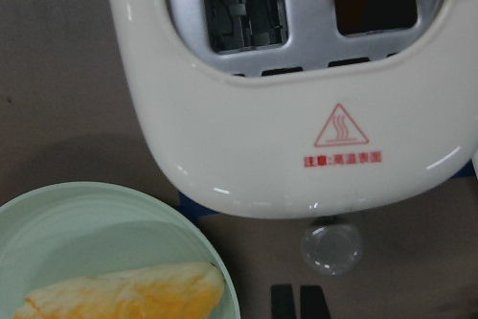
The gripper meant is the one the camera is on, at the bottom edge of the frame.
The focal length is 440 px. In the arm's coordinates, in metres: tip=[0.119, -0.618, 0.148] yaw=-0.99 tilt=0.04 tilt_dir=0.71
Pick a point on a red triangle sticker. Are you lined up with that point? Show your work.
Red triangle sticker: pixel (342, 126)
Where the gripper would land: (282, 225)
Offset right in the picture ~ 0.015 m
Offset up in the picture ~ 0.069 m
Picture right, in the arm's axes = (cos(yaw), sin(yaw)) = (cos(-0.99), sin(-0.99)) = (0.549, -0.836)
Picture up, in the arm's axes = (-sin(yaw), cos(yaw)) = (0.836, 0.549)
Move = offset right * picture right + offset up * picture up = 0.015 * (0.549, -0.836) + 0.069 * (0.836, 0.549) = (0.066, 0.025) m
Goal = tip + move = (0.119, -0.618) + (0.066, 0.025) = (0.185, -0.593) m
Length of the move = sqrt(0.066**2 + 0.025**2) = 0.071 m
Lined up (within 0.02 m)? 0.071 >= 0.02, so no
